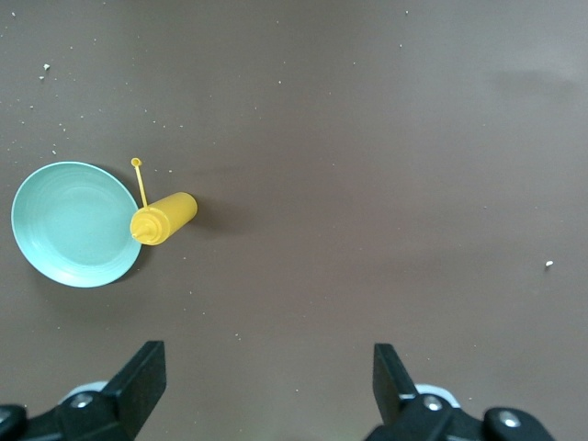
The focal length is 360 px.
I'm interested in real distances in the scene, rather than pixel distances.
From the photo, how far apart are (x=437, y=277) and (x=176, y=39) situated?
0.55 m

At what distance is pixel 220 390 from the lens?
0.63 meters

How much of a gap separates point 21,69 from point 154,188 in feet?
0.83

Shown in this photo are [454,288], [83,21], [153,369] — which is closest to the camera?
[153,369]

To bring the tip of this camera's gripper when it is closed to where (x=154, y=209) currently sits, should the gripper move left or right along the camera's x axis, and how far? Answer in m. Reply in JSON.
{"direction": "left", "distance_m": 0.160}

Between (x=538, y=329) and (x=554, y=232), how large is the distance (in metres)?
0.17

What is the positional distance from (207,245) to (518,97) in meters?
0.54

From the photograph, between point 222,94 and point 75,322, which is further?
point 75,322

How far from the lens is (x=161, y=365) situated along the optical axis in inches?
5.70

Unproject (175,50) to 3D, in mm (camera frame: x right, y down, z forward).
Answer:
(-177, -251, 515)

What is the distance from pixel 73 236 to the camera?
0.56 meters

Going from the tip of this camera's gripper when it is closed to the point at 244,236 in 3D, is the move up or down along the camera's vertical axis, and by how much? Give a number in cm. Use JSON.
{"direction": "up", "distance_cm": 3.6}

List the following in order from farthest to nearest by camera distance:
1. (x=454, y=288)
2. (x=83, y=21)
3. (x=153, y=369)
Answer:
(x=454, y=288), (x=83, y=21), (x=153, y=369)

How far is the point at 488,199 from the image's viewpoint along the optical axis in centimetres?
57.1

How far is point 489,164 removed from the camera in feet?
1.83

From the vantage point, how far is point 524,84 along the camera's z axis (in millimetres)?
535

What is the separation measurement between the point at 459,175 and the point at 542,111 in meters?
0.15

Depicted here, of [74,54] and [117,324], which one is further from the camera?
[117,324]

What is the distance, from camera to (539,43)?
524mm

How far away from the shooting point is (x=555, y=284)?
603mm

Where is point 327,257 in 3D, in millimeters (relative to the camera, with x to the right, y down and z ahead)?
(51, 58, 585)

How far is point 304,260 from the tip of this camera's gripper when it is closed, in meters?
0.42

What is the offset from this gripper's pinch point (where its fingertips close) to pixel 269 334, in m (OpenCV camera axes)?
(-0.035, 0.135, 0.448)

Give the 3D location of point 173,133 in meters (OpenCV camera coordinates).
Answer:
(-0.187, -0.135, 0.539)

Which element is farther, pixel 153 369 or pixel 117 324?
pixel 117 324

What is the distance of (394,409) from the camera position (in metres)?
0.12

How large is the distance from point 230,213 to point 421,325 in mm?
378
